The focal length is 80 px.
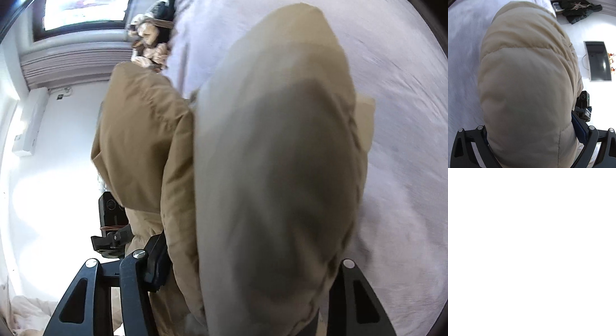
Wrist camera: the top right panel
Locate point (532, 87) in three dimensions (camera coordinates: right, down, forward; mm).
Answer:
(0, 3, 55)

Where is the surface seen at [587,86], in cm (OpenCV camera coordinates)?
(94.7, 3.8, 112.1)

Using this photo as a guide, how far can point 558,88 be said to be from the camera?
6.2 centimetres

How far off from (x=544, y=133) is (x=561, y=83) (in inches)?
1.72

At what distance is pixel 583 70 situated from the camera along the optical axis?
1.157 meters

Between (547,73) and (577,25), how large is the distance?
187.6cm

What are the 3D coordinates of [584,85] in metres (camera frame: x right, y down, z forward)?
(0.903, 0.015, 1.153)

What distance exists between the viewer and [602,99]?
0.952 meters

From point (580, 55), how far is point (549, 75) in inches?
58.89

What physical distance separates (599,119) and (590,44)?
1364 mm

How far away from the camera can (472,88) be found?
0.376 feet

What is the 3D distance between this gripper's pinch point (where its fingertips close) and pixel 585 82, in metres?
1.365

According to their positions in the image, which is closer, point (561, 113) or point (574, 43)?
point (561, 113)

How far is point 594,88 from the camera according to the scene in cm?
104.3

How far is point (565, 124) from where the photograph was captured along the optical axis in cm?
6.4

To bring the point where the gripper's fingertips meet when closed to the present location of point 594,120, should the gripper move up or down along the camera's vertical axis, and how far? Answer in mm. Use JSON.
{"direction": "down", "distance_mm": 613}

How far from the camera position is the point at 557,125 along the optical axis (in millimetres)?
58

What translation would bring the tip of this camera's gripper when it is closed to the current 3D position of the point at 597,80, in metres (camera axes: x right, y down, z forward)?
(1.066, -0.117, 0.875)

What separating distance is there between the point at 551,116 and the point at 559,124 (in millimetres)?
13

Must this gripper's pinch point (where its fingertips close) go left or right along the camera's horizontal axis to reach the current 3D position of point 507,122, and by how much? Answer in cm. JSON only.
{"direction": "left", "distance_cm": 2.5}

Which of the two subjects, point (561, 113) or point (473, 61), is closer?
point (561, 113)

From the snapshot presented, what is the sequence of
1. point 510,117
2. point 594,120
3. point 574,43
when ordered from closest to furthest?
point 510,117, point 594,120, point 574,43

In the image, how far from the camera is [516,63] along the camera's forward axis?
0.181 feet

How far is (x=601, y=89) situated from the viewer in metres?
0.970

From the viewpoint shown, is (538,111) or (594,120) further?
(594,120)

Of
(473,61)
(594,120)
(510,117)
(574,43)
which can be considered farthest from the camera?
(574,43)

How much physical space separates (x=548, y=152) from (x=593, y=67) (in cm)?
144.8
